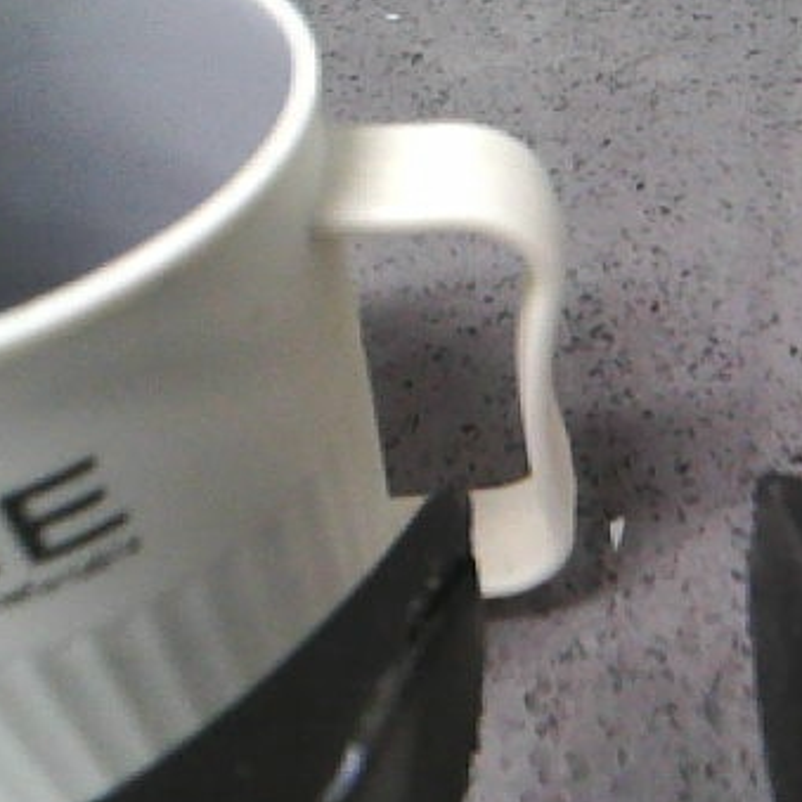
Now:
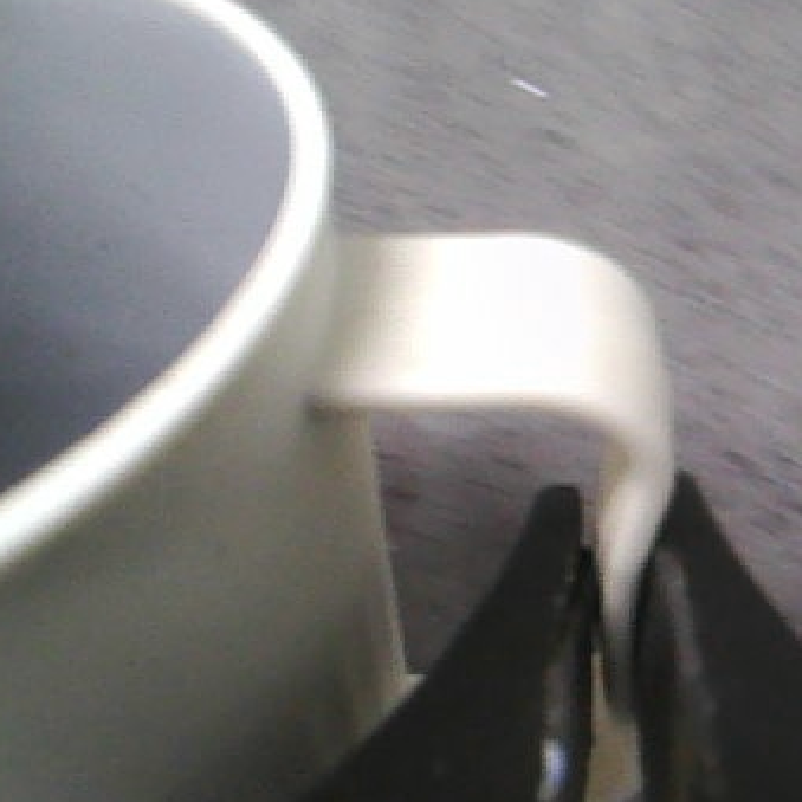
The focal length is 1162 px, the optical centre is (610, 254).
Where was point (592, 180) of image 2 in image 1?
[445, 90]
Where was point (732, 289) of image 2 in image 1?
[561, 170]
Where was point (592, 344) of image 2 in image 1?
moved
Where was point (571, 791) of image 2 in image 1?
on the gripper
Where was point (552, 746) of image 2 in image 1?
on the gripper
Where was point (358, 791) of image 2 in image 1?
on the gripper
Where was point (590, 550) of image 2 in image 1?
on the gripper
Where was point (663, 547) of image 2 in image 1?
on the gripper
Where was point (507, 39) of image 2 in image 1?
out of view
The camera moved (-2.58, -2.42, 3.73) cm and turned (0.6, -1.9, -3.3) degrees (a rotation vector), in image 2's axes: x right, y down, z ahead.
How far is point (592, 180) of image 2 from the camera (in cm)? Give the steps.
In image 1: (445, 90)
Lens distortion: small
Corrected for the turn = (445, 90) rotated by (-0.6, 1.9, 3.3) degrees = (494, 95)
Parallax in x = 494 − 592 = -98 px
Pixels from centre = 494 − 610 = -116 px
Depth = (focal length × move right − pixels from centre × move ahead) / parallax = (1162 × (-2.58) − (-116) × 3.73) / (-98) = (-2997.96 − (-432.68)) / (-98) = -2565.28 / (-98) = 26.2 cm
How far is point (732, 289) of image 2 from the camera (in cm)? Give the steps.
In image 1: (561, 170)
Lens distortion: small
Corrected for the turn = (561, 170) rotated by (-0.6, 1.9, 3.3) degrees = (604, 181)
Parallax in x = 604 − 732 = -128 px
Pixels from centre = 604 − 610 = -6 px
Depth = (focal length × move right − pixels from centre × move ahead) / parallax = (1162 × (-2.58) − (-6) × 3.73) / (-128) = (-2997.96 − (-22.38)) / (-128) = -2975.58 / (-128) = 23.2 cm
